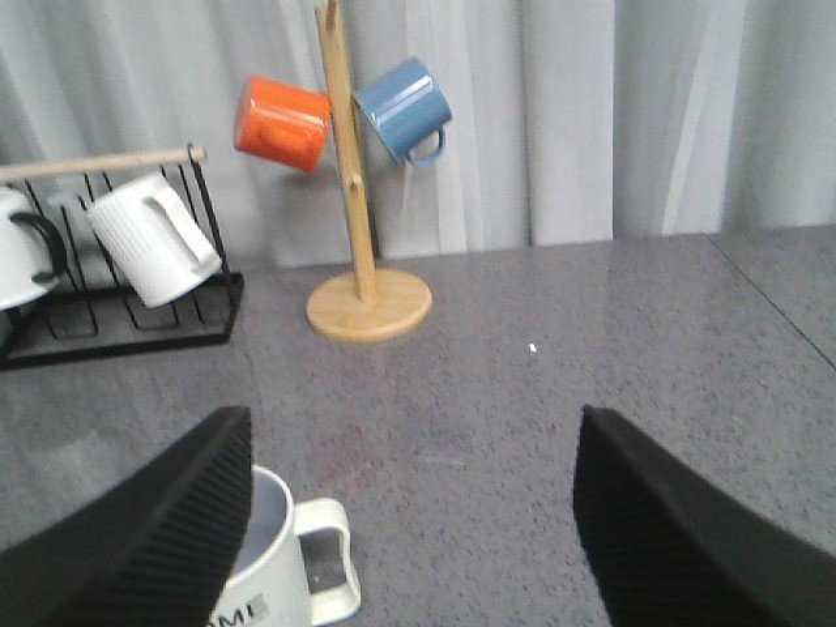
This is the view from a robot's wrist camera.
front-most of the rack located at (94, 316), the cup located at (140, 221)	cup
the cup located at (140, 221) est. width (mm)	82
